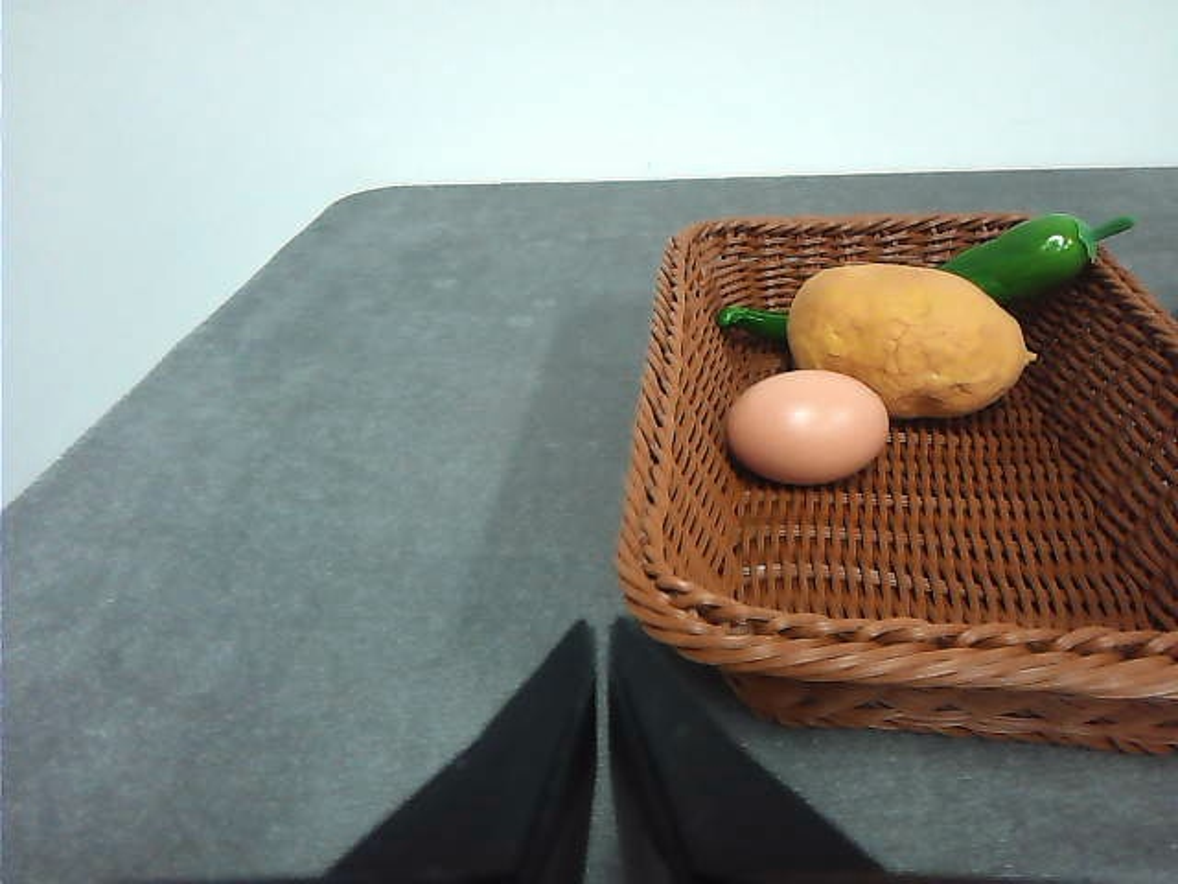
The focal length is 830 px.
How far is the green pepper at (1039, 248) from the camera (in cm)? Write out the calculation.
True span ~ 3.0 cm
Endpoints: (1027, 222), (1055, 284)
Apparent span = sqrt((1055 - 1027)**2 + (284 - 222)**2) = 68 px
Distance = focal length * true span / apparent span = 830 * 3.0 / 68 = 36.6 cm
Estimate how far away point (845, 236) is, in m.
0.421
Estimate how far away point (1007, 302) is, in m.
0.376
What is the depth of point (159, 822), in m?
0.228
